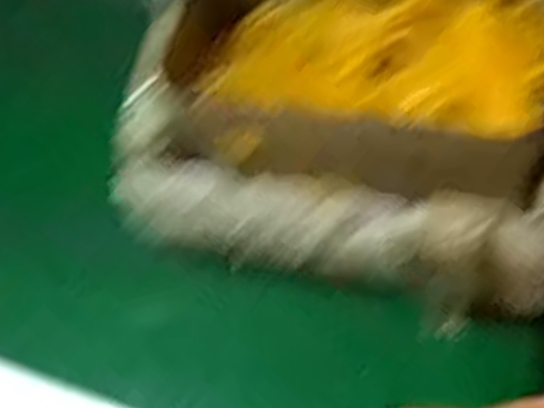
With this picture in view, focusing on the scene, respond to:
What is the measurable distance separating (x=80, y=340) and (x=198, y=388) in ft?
0.238

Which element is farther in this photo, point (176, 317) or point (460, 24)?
point (176, 317)

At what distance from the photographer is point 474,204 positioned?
0.393 metres

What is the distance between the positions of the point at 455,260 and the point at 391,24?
0.410 ft

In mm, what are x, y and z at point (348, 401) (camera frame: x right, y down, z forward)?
(42, 109, 540)

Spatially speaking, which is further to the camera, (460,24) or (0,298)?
(0,298)

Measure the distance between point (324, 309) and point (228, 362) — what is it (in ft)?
0.211

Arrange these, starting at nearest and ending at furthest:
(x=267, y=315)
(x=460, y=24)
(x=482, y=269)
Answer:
1. (x=482, y=269)
2. (x=460, y=24)
3. (x=267, y=315)

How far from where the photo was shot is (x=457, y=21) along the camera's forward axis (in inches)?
17.07

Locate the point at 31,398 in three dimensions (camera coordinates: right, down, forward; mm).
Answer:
(-97, 79, 411)

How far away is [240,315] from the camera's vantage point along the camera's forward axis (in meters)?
0.561

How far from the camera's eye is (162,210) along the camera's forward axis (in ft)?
1.433

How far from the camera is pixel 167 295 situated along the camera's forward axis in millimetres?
568

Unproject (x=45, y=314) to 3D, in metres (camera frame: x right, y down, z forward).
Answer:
(-0.126, 0.062, 0.570)

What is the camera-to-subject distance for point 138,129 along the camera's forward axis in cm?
43.1

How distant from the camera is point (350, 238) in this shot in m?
0.412

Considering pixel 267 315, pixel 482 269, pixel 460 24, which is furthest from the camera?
pixel 267 315

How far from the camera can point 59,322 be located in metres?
0.570

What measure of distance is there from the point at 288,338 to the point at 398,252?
16.7 cm

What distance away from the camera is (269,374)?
22.00 inches

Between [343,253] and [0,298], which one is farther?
[0,298]
